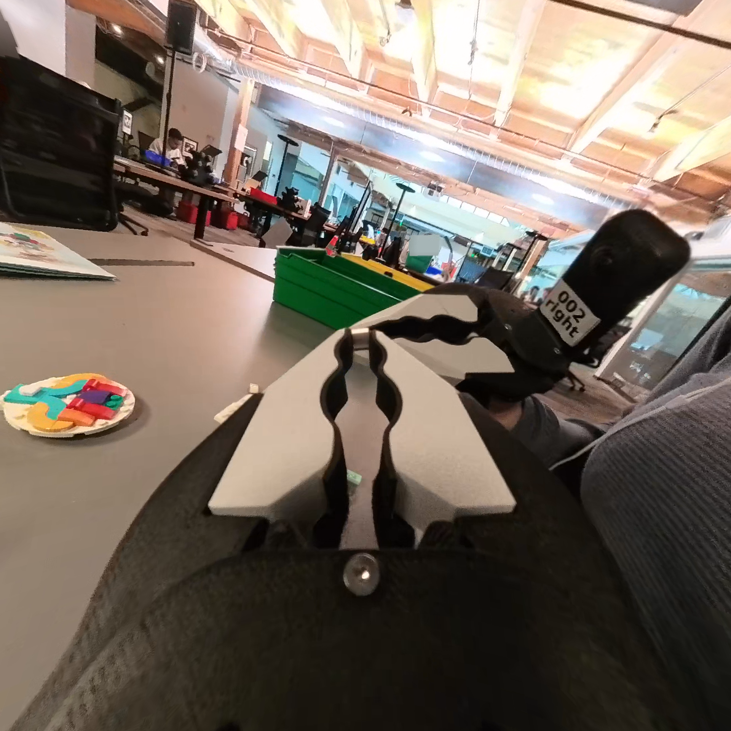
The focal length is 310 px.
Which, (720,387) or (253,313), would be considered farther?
(253,313)

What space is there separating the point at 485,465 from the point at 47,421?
248mm

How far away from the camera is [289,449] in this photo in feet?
0.251

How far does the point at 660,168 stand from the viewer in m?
4.378

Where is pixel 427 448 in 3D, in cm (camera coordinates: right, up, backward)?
(1.6, -2.1, -7.7)

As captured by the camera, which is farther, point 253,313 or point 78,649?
point 253,313

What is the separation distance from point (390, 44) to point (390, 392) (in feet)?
21.096

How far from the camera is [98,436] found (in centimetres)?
20.4

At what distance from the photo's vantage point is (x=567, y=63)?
360.5 cm

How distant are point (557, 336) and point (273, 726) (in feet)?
0.806

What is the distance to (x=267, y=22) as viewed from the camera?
178.93 inches

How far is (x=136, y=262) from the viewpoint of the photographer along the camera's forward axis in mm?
520

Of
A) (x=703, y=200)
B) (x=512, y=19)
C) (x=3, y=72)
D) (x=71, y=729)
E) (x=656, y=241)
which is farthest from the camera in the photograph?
(x=703, y=200)

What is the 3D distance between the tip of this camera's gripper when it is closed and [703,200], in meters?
6.958

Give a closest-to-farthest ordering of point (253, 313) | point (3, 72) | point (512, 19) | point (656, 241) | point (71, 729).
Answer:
point (71, 729)
point (656, 241)
point (253, 313)
point (3, 72)
point (512, 19)

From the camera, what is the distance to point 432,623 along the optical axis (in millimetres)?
45

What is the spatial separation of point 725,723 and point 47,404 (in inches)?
14.60

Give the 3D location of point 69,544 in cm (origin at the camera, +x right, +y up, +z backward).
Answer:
(-14.2, -8.6, -14.7)

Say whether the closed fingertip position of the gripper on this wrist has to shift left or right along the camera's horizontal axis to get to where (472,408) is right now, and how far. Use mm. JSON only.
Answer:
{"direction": "right", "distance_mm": 31}

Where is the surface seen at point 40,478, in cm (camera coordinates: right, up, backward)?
(-17.8, -6.2, -16.8)

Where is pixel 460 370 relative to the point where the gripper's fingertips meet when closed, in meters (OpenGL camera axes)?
(0.052, -0.018, -0.016)

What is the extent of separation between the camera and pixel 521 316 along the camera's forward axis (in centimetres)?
22.1

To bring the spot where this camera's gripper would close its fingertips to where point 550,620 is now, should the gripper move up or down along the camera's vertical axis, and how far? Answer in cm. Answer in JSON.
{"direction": "down", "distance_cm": 5.3}

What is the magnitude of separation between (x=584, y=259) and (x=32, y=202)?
2.319 metres

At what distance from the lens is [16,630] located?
0.118 meters

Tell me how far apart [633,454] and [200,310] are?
49.6 cm

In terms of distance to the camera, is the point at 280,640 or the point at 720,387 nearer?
the point at 280,640
